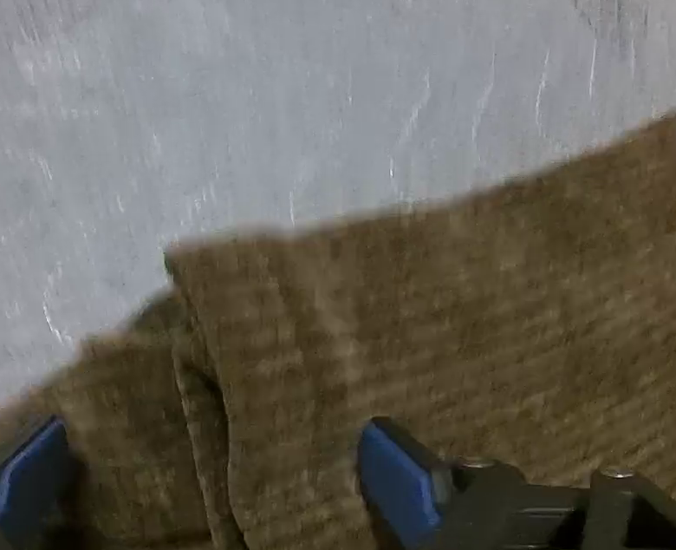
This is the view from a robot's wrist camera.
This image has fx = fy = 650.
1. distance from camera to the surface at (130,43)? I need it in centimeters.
33.1 cm
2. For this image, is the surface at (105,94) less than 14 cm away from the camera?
No
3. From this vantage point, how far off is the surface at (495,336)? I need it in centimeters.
18.3 cm
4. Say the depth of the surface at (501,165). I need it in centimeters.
31.2 cm
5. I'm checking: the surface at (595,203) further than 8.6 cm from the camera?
Yes
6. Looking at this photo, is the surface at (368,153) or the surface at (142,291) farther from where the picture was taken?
The surface at (368,153)
